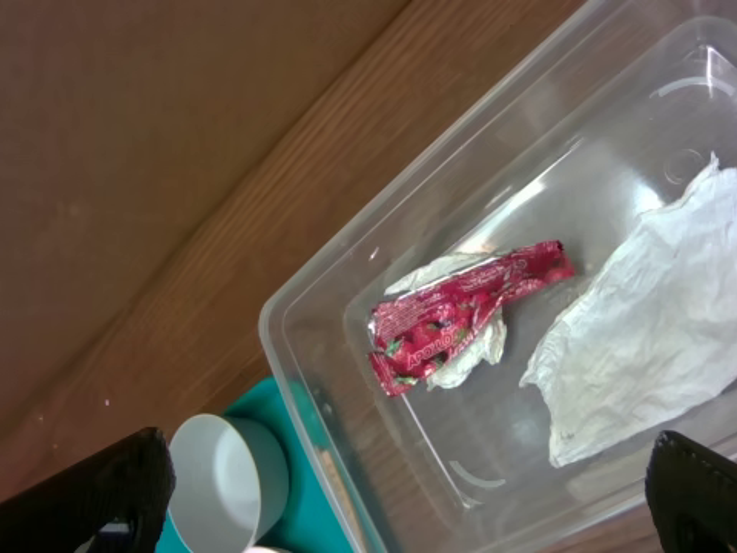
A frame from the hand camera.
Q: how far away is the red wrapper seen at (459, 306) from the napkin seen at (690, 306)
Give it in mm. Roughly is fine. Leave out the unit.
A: 127
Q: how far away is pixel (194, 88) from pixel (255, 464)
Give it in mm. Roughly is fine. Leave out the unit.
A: 292
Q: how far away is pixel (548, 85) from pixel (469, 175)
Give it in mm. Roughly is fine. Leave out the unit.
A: 71
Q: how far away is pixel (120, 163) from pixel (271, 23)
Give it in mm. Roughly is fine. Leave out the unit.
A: 167
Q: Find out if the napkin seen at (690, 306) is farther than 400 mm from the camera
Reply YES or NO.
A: NO.
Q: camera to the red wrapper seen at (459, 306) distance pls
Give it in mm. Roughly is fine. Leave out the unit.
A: 306
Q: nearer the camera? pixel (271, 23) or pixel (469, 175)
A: pixel (469, 175)
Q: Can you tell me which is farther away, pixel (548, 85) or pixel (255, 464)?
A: pixel (255, 464)
